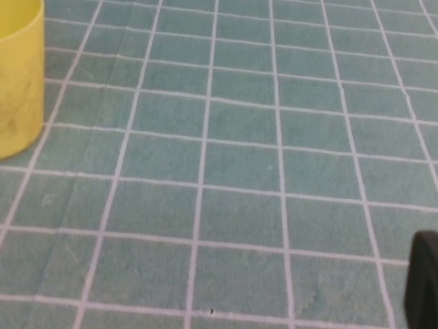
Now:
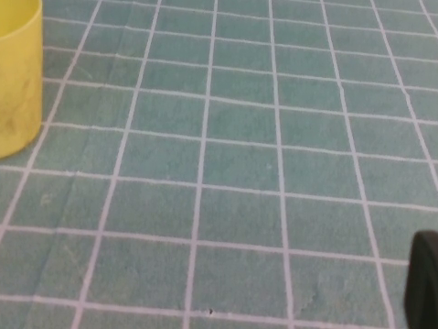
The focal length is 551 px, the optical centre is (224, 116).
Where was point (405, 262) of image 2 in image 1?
[405, 262]
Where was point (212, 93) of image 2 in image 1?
[213, 94]
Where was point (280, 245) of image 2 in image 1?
[281, 245]
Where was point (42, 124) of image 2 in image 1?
[44, 124]
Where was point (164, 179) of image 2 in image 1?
[165, 179]
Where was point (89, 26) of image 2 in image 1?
[90, 26]
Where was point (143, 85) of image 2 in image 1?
[144, 86]
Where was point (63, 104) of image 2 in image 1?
[64, 105]
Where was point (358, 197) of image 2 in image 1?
[359, 197]
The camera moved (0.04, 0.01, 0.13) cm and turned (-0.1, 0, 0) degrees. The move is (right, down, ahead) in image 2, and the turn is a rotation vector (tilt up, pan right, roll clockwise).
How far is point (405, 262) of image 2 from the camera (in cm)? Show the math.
Same point in image 1: (405, 262)
Lens distortion: small
Without the rotation = (405, 262) rotated by (0.1, 0, 0) degrees = (405, 261)
Shift in y = 261 − 262 = -1 px, too small to triangulate
Estimated depth ≈ 31.1 cm
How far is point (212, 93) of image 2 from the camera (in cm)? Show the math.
Same point in image 1: (213, 94)
Lens distortion: small
Without the rotation = (213, 94) rotated by (0.1, 0, 0) degrees = (213, 93)
Shift in x = 213 − 212 = 1 px, too small to triangulate
Estimated depth ≈ 40.6 cm
